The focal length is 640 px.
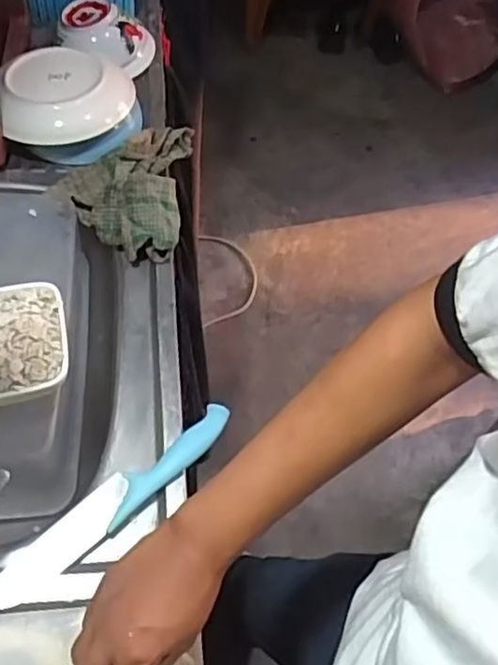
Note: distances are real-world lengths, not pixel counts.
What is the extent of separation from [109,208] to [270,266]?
1.168m

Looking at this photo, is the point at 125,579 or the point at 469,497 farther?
the point at 125,579

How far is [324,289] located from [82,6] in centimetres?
111.9

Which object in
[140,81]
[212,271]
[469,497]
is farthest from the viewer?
[212,271]

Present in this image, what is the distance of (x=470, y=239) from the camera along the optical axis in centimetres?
200.9

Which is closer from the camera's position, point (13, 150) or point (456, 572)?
point (456, 572)

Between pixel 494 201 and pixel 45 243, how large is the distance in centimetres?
182.9

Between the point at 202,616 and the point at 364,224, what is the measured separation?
171.2 centimetres

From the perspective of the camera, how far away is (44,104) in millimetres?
791

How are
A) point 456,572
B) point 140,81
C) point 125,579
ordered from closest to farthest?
point 456,572, point 125,579, point 140,81

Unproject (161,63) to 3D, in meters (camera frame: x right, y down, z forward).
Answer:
(-0.141, -0.435, 0.994)

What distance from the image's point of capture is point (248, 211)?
2.042 meters

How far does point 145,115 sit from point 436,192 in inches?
57.85

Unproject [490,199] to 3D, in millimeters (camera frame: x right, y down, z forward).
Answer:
(812, -451, 2184)

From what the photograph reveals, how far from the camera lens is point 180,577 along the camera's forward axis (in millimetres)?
466

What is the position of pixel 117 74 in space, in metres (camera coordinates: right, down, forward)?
(-0.185, -0.364, 0.865)

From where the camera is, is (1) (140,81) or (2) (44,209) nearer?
(2) (44,209)

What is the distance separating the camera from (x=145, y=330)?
27.49 inches

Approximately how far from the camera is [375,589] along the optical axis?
554 mm

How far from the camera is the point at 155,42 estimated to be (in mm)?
983

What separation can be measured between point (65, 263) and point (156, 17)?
1.898 ft

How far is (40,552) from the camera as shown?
22.01 inches

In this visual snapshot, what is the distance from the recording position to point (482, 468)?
41.3cm
